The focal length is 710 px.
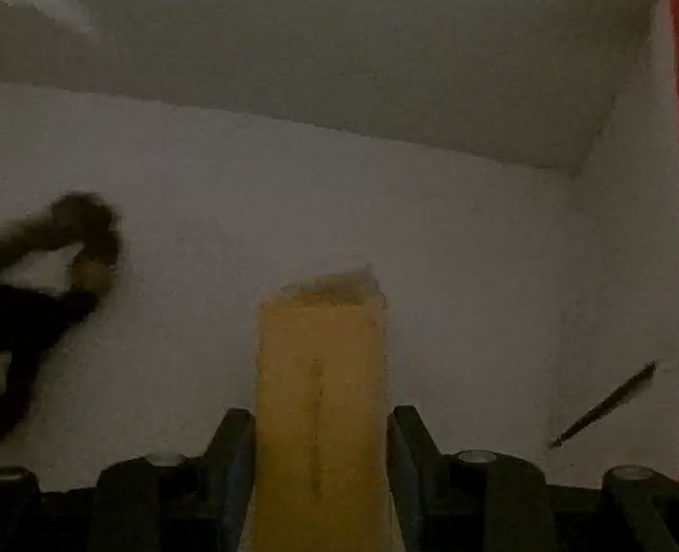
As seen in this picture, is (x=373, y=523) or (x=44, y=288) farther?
(x=44, y=288)

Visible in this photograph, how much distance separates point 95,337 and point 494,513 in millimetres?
161

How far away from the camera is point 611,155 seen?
200 millimetres

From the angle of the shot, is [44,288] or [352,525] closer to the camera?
[352,525]

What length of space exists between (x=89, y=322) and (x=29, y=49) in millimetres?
107

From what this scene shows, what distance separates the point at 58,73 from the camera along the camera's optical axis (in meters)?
0.244

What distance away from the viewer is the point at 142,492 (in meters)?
0.085

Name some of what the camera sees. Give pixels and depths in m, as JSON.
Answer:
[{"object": "small yellow box", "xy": [320, 390], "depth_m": 0.127}]

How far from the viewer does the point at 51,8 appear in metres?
0.214

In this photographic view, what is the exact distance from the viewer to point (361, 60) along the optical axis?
21.0cm

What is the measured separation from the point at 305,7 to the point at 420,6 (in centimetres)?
3.4

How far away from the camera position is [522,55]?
193 millimetres

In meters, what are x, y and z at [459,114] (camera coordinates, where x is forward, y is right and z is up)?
(0.222, 0.039, 0.052)

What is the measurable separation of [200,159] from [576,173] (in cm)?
12.9

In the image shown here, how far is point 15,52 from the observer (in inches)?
9.32

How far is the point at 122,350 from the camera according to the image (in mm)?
209

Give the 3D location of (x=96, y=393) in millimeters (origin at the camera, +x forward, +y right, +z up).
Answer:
(203, -73, -36)
